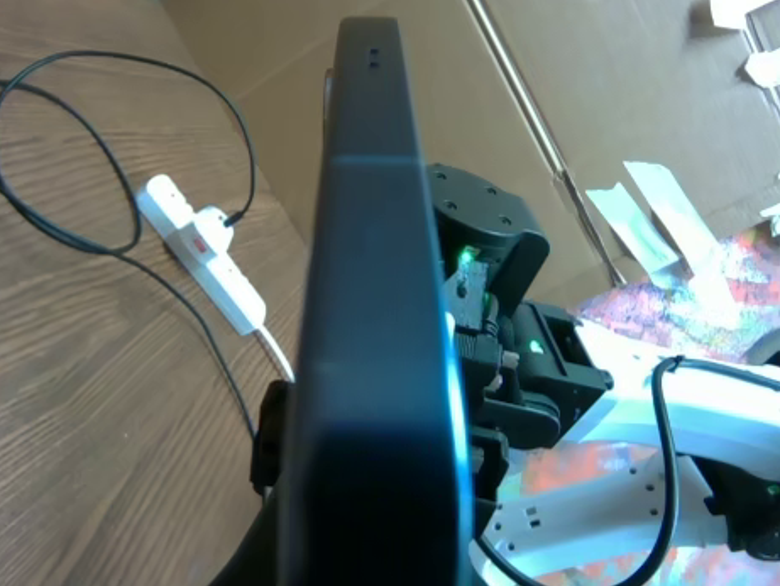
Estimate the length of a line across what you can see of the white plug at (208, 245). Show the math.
Real span ≈ 20.3 cm
Opposite edges: (154, 178), (265, 315)
Span in pixels = √((265 − 154)² + (315 − 178)²) = 176 px
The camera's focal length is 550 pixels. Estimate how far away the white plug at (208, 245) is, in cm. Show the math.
Depth = focal length × real span ÷ span in pixels = 550 × 20.3 ÷ 176 = 63.4 cm
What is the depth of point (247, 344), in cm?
65.8
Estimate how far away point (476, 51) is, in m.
0.853
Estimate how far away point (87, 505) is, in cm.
37.4
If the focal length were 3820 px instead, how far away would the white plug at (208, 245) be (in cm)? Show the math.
Depth = focal length × real span ÷ span in pixels = 3820 × 20.3 ÷ 176 = 440.6 cm
